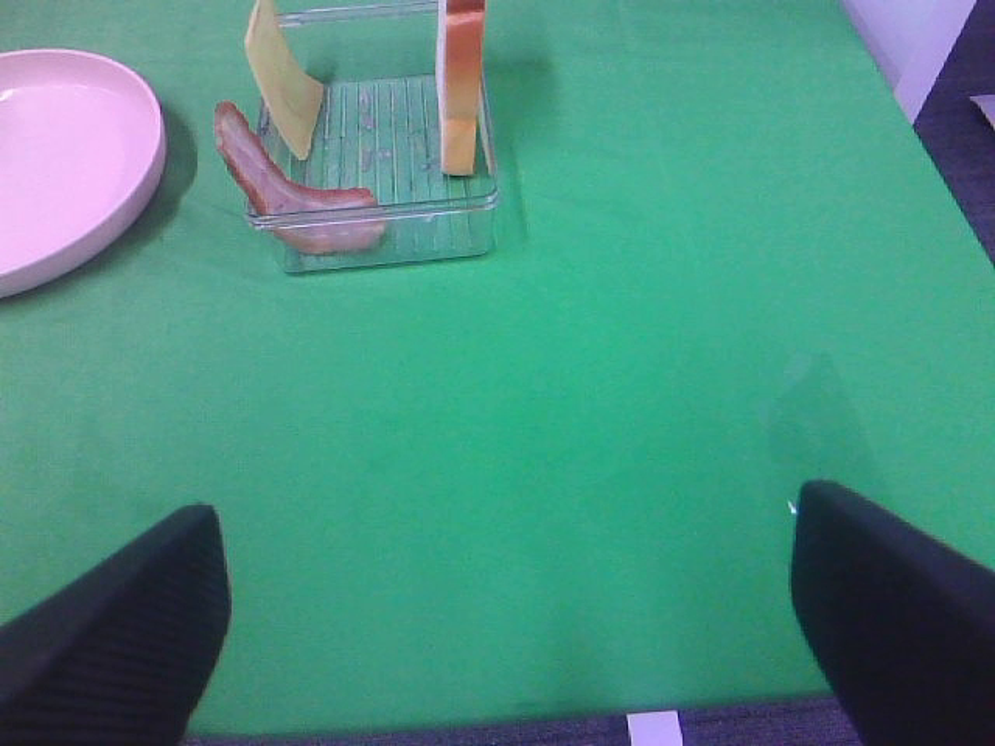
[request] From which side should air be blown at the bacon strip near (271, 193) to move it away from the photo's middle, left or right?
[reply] right
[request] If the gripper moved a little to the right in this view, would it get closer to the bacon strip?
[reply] no
